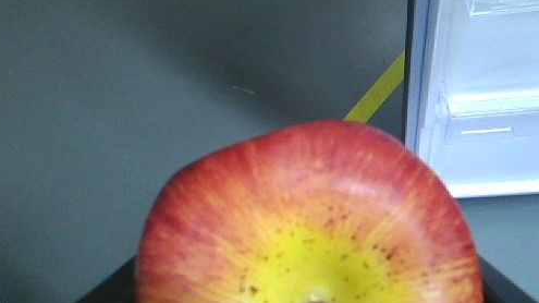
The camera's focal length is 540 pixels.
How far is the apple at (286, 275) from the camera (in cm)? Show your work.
Physical span ≈ 6.1 cm
Edges: (136, 275), (479, 275)
Span in the image = 479 - 136 = 343 px
Distance from the camera = focal length × physical span / span in the image = 540 × 6.1 / 343 = 9.6 cm
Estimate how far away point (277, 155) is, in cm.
10.1
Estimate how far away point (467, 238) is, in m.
0.102
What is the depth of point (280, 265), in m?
0.093
